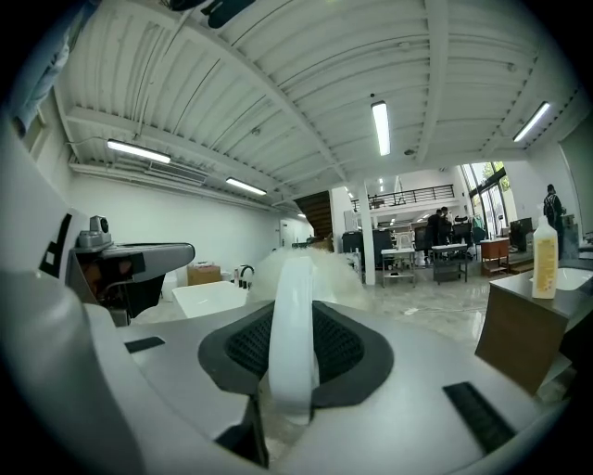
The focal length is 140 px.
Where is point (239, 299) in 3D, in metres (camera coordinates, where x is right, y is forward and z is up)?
(-0.586, 1.263, -0.663)

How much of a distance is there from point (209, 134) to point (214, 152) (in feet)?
1.550

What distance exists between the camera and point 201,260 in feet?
11.266

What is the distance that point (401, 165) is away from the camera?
9.242 ft

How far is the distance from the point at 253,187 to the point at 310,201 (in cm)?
226.0

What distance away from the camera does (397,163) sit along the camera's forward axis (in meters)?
2.863

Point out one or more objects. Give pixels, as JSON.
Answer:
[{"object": "handle", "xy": [294, 288]}, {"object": "bathtub", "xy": [217, 298]}]

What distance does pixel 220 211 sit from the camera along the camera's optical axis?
13.337 ft

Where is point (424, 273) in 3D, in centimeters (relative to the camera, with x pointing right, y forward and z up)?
(296.2, 255.4, -94.8)

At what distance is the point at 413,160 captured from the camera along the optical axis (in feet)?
8.665

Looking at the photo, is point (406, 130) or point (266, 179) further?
point (266, 179)

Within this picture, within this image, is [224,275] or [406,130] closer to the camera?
[406,130]

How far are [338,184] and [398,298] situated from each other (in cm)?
308.7

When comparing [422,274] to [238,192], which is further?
[238,192]

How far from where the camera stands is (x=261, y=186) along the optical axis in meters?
4.100

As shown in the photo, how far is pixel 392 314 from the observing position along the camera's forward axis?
60.14 inches

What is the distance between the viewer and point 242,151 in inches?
96.31

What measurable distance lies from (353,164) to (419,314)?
3.297 meters
